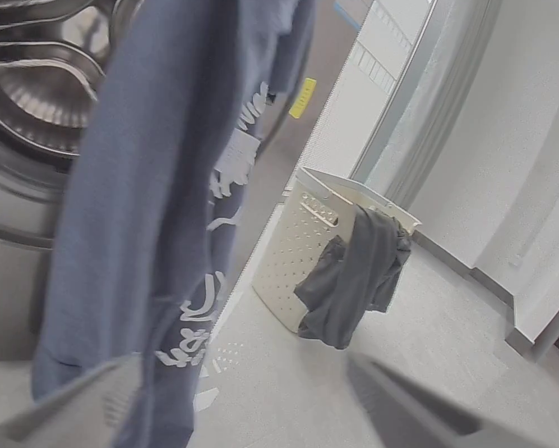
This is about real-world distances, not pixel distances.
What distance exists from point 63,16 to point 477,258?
259.7 centimetres

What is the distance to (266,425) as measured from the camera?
1.487 ft

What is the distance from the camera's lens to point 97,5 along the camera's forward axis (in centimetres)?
34.5

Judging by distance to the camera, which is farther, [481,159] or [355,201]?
[481,159]

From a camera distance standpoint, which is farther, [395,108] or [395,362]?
[395,108]

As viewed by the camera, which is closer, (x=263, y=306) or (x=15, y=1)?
(x=15, y=1)

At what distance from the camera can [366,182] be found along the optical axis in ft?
6.266

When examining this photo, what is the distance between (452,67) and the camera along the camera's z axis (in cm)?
159.9

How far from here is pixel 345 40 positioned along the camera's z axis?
0.348m

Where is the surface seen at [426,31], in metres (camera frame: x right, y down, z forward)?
(1.014, -1.243, 1.622)

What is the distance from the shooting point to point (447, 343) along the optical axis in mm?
1036

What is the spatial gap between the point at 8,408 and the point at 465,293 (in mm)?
2173

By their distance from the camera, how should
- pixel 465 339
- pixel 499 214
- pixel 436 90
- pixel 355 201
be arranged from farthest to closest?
1. pixel 499 214
2. pixel 436 90
3. pixel 465 339
4. pixel 355 201

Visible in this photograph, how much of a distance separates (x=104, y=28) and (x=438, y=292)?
1773 millimetres

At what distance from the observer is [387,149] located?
182.8 centimetres

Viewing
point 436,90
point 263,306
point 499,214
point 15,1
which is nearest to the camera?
point 15,1

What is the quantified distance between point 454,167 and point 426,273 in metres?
0.929

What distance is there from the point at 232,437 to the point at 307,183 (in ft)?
1.690

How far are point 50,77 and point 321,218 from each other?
590 millimetres

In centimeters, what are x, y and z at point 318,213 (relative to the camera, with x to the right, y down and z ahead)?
(8.5, -2.3, 63.1)

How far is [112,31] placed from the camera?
383mm

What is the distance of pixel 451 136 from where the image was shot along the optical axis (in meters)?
2.087

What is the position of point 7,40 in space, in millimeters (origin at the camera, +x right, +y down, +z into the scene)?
(-425, -293, 286)
